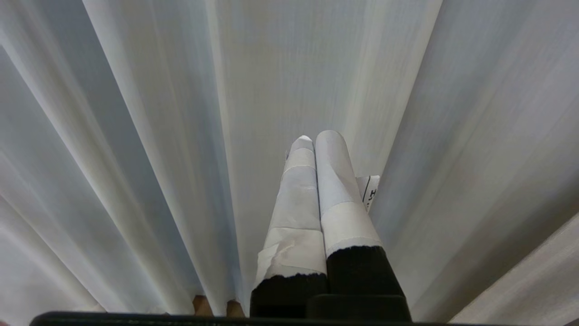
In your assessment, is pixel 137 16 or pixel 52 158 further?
pixel 52 158

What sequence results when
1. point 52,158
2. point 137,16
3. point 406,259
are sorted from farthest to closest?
point 406,259
point 52,158
point 137,16

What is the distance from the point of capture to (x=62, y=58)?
38.0 centimetres

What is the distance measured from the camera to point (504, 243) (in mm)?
554

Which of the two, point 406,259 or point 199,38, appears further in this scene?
point 406,259

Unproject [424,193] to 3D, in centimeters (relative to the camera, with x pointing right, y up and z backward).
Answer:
(24.0, -5.3, -52.5)

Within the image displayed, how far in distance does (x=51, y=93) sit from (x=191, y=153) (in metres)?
0.20

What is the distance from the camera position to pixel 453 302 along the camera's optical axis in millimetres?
737

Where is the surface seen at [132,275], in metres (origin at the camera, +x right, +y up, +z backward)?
(-0.395, -0.275, -0.718)

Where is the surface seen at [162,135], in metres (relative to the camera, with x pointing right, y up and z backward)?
(-0.198, 0.045, -0.445)

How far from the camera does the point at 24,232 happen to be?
1.891ft

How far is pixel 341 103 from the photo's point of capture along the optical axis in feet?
1.34

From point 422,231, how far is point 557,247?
0.680ft

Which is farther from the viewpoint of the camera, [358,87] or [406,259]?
[406,259]

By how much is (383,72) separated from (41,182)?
58.7cm

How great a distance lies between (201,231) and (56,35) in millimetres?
419

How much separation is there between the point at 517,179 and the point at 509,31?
0.793 ft

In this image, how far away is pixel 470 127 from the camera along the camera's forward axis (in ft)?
1.39

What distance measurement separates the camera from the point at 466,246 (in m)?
0.59

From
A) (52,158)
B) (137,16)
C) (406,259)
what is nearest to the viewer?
(137,16)

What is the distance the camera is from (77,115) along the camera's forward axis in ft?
1.40

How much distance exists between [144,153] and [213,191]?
0.445 ft

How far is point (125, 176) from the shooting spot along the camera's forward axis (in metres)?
0.52
